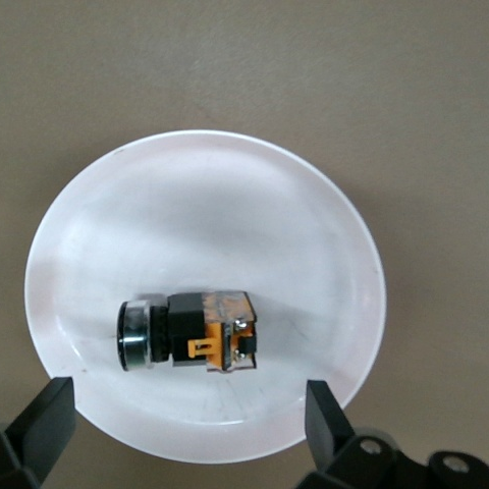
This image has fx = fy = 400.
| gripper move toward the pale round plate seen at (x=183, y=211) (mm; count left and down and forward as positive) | +7, -73, +51 |
